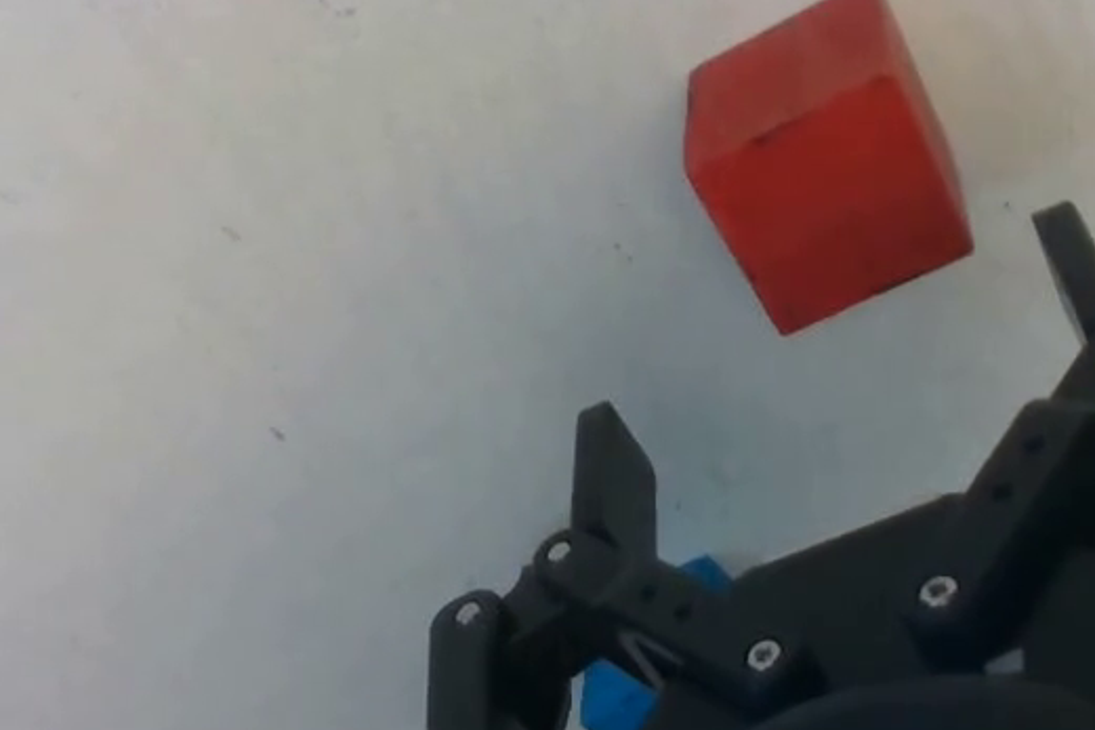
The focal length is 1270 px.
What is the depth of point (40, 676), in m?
0.48
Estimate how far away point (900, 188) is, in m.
0.28
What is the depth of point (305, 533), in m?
0.42
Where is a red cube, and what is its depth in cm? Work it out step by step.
Pixel: (820, 160)
Edges: (763, 34), (878, 293)
Size in the image = √((878 - 763)² + (293 - 34)²) = 283 px
Actual size ≈ 6.6 cm
Distance from the camera = focal length × actual size / size in the image = 1270 × 6.6 / 283 = 29.6 cm
